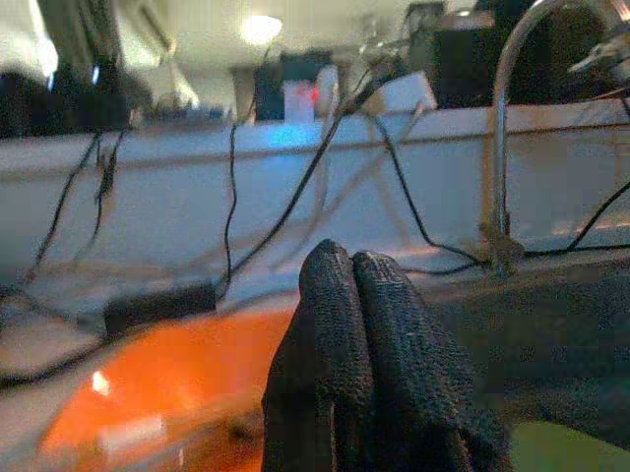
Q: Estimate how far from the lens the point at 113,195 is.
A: 497 millimetres
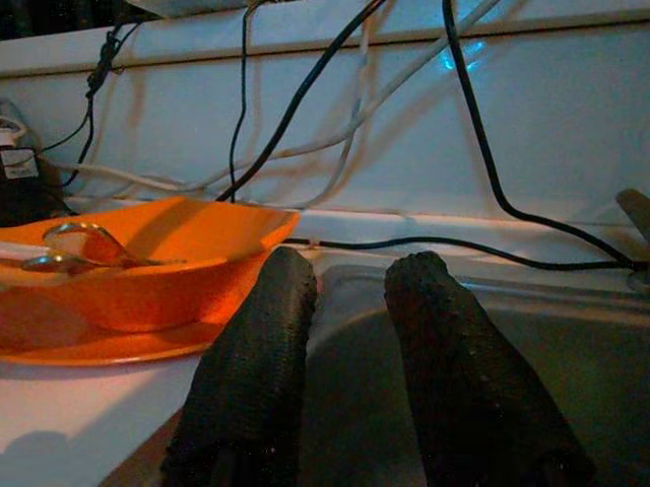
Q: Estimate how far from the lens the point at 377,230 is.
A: 398 millimetres
